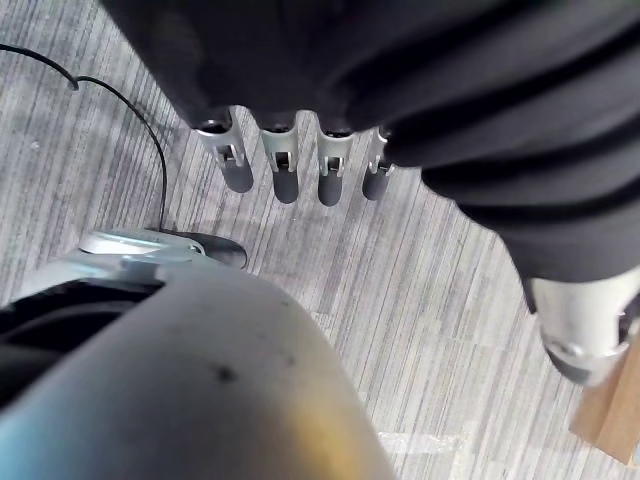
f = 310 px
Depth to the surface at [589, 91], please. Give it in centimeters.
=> Roughly 4.6 centimeters
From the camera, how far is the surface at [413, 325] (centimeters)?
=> Roughly 80.8 centimeters
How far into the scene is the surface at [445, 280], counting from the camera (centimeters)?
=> Roughly 82.6 centimeters
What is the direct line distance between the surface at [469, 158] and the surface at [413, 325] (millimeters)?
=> Roughly 786 millimeters
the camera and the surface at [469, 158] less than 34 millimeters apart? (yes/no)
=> No
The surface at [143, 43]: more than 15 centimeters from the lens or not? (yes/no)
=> No
